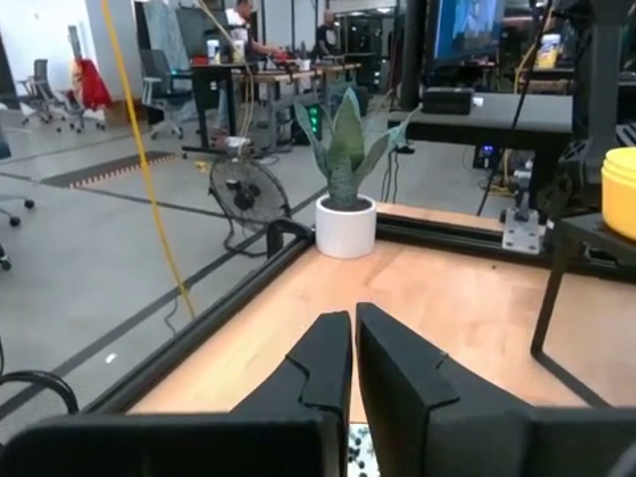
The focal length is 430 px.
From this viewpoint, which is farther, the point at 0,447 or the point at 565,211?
the point at 0,447

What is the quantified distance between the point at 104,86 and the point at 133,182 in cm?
223.4

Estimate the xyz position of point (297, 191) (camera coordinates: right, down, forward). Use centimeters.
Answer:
(-16.4, -37.3, 341.6)

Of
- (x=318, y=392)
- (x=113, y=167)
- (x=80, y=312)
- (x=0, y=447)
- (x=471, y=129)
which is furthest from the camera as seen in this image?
(x=113, y=167)

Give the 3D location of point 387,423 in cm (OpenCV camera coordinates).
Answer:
(1.3, 3.3, 7.7)

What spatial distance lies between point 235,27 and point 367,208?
416.4cm

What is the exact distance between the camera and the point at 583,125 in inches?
22.69

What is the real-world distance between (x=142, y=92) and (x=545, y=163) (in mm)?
5541

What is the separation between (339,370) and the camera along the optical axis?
2.78 inches

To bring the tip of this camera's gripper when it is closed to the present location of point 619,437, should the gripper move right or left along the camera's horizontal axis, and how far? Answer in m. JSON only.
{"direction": "right", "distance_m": 0.018}

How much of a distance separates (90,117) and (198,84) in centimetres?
215.2

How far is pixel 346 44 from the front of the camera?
5324 millimetres

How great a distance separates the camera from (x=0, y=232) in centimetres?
279.1

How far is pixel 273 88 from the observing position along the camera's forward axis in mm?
4690

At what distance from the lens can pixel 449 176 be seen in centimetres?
366.3

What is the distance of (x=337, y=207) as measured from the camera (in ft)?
2.139

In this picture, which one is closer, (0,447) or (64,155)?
(0,447)

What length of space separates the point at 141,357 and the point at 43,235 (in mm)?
1628

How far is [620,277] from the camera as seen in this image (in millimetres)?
595

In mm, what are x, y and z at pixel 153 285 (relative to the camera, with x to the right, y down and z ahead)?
(-861, 246, 2209)

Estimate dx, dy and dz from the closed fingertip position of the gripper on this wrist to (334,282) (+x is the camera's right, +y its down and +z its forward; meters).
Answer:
(0.016, 0.041, 0.479)

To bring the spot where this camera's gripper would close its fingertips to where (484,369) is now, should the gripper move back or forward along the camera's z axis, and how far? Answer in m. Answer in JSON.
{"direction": "forward", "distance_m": 0.323}

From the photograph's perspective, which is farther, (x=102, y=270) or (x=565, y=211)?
(x=102, y=270)

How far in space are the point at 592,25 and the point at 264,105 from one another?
443.2 cm

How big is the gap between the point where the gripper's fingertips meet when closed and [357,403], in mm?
312

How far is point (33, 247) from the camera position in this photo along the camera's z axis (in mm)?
2606

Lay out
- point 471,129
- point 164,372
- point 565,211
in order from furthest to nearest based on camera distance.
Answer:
point 471,129
point 565,211
point 164,372
